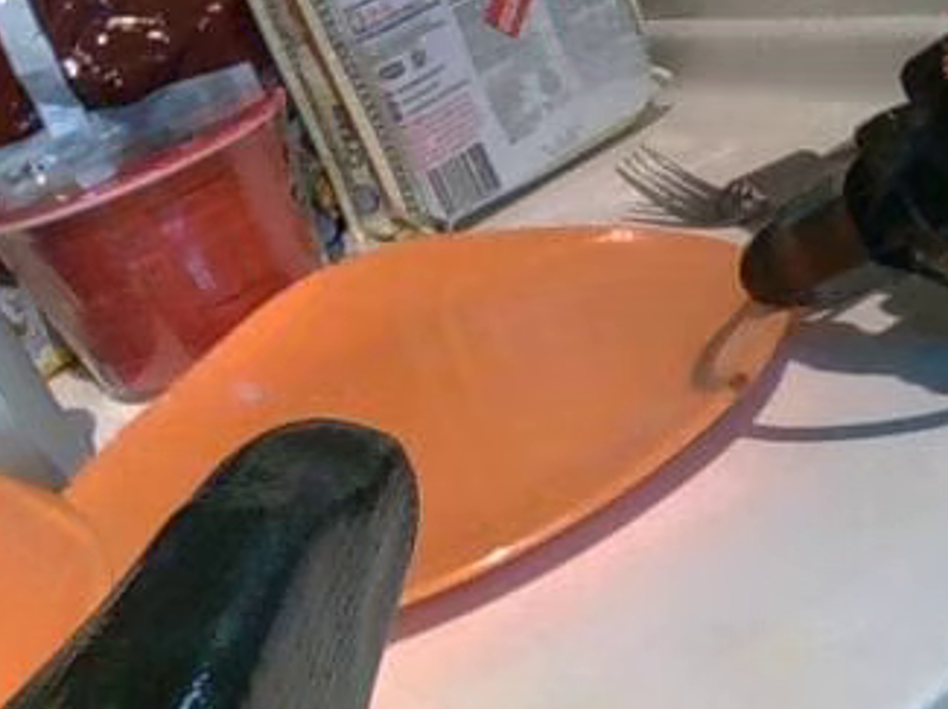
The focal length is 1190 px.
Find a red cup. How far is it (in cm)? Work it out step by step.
Location: (141, 266)
Edges: (48, 316), (296, 206)
Apparent size = √((296 − 48)² + (316 − 206)²) = 271 px
Real size ≈ 9.8 cm
Distance = focal length × real size / apparent size = 1190 × 9.8 / 271 = 43.0 cm
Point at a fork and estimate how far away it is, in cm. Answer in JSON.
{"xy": [660, 179], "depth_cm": 47.0}
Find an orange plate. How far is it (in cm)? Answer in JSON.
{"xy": [608, 354], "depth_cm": 34.6}
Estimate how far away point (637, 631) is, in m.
0.239
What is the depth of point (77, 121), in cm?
49.5
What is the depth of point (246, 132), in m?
0.427
